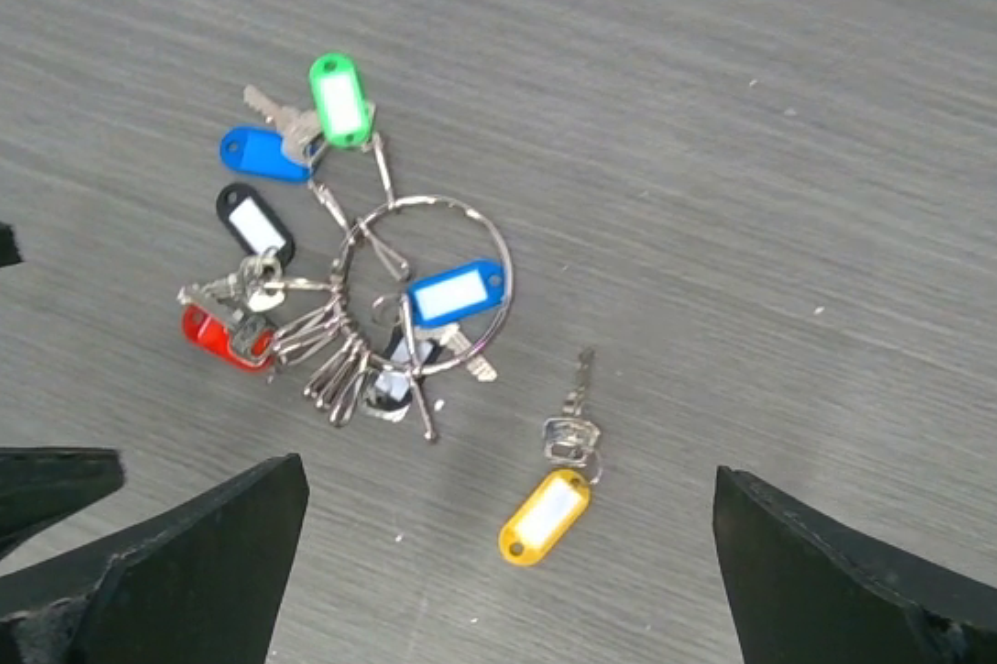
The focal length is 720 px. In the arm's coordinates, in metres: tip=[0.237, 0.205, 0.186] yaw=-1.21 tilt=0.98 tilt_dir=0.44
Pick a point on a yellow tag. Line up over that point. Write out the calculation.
Yellow tag: pixel (548, 512)
Going straight down, the gripper lands at: (556, 479)
Error right in the picture: about -0.003 m
Error up in the picture: about -0.014 m
Picture right, in the arm's axes = (cos(yaw), sin(yaw)) = (cos(-1.21), sin(-1.21)) = (0.353, -0.936)
Picture up, in the arm's axes = (-sin(yaw), cos(yaw)) = (0.936, 0.353)
Move = error right * picture right + error up * picture up = -0.003 * (0.353, -0.936) + (-0.014) * (0.936, 0.353) = (-0.014, -0.002) m
Goal = tip + move = (0.237, 0.205) + (-0.014, -0.002) = (0.223, 0.203) m
Length of the move = sqrt((-0.014)^2 + (-0.002)^2) = 0.014 m
Lined up before moving (within 0.02 m)? 0.014 < 0.02, so yes
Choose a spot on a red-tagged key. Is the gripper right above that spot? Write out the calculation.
Red-tagged key: pixel (244, 347)
Going straight down, the gripper lands at: (556, 479)
Error right in the picture: about -0.143 m
Error up in the picture: about 0.059 m
Picture right, in the arm's axes = (cos(yaw), sin(yaw)) = (cos(-1.21), sin(-1.21)) = (0.353, -0.936)
Picture up, in the arm's axes = (-sin(yaw), cos(yaw)) = (0.936, 0.353)
Move = error right * picture right + error up * picture up = -0.143 * (0.353, -0.936) + 0.059 * (0.936, 0.353) = (0.005, 0.155) m
Goal = tip + move = (0.237, 0.205) + (0.005, 0.155) = (0.242, 0.360) m
Length of the move = sqrt(0.005^2 + 0.155^2) = 0.155 m
Lined up (within 0.02 m)? 0.155 >= 0.02, so no
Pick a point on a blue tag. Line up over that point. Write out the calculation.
Blue tag: pixel (251, 149)
Going straight down, the gripper lands at: (556, 479)
Error right in the picture: about -0.143 m
Error up in the picture: about 0.154 m
Picture right, in the arm's axes = (cos(yaw), sin(yaw)) = (cos(-1.21), sin(-1.21)) = (0.353, -0.936)
Picture up, in the arm's axes = (-sin(yaw), cos(yaw)) = (0.936, 0.353)
Move = error right * picture right + error up * picture up = -0.143 * (0.353, -0.936) + 0.154 * (0.936, 0.353) = (0.094, 0.188) m
Goal = tip + move = (0.237, 0.205) + (0.094, 0.188) = (0.331, 0.393) m
Length of the move = sqrt(0.094^2 + 0.188^2) = 0.210 m
Lined up before moving (within 0.02 m)? 0.210 >= 0.02, so no
